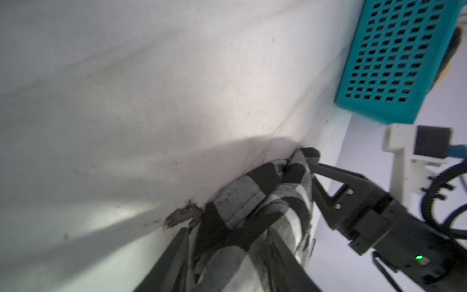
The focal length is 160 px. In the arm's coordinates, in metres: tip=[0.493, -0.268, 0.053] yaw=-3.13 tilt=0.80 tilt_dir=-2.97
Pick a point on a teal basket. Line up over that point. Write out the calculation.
Teal basket: pixel (404, 31)
Spot straight below the gripper: (195, 209)
Gap right in the image ≈ 0.310 m
Gap up in the image ≈ 0.140 m
Image right, in the arm's axes = (cos(yaw), sin(yaw)) = (cos(-3.13), sin(-3.13)) = (-1.000, -0.012)
Image up, in the arm's axes = (-sin(yaw), cos(yaw)) = (0.012, -1.000)
Move = gap right × image right + gap up × image up = 0.310 × (-1.000, -0.012) + 0.140 × (0.012, -1.000) = (-0.308, -0.144) m
New position = tip + move = (0.493, -0.268) + (-0.308, -0.144) = (0.185, -0.412) m
Distance to move = √((-0.308)² + (-0.144)²) = 0.340 m
Lined up before the move (within 0.02 m)? 0.340 ≥ 0.02, so no
